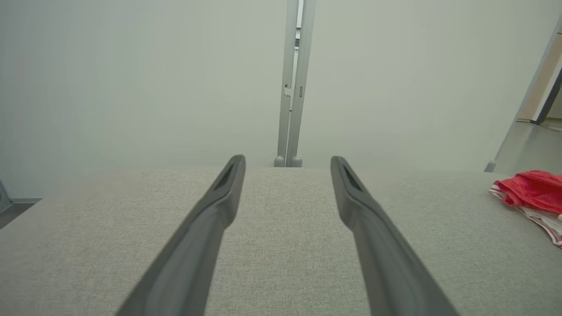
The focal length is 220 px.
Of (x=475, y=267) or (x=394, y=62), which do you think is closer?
(x=475, y=267)

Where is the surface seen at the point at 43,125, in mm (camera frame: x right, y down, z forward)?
(-761, -83, 655)

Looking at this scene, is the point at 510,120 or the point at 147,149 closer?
the point at 147,149

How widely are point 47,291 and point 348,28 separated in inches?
32.81

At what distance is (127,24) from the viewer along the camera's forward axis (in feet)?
1.916

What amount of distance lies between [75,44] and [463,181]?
1080 millimetres

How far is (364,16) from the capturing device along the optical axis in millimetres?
654

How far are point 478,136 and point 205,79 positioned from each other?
1117 millimetres

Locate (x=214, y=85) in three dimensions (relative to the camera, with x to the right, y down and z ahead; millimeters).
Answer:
(-210, -210, 684)

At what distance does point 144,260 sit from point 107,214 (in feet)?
0.392

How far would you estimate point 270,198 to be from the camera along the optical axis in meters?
0.360

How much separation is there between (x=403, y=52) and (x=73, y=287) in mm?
935

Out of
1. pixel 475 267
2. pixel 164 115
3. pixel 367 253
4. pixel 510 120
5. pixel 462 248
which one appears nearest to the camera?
pixel 367 253

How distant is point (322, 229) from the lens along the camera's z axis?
11.91 inches

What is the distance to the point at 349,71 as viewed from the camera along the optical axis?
2.354ft

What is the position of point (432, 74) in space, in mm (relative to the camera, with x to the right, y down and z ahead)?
(546, -274, 754)

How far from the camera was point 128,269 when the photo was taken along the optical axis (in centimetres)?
23.1

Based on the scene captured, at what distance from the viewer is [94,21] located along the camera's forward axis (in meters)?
0.569

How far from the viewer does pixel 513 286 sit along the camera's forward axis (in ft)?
0.778

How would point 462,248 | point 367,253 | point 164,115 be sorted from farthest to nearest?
point 164,115 → point 462,248 → point 367,253

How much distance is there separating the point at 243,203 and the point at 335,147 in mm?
566

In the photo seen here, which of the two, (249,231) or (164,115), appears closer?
(249,231)

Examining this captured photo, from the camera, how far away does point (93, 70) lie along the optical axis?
617mm
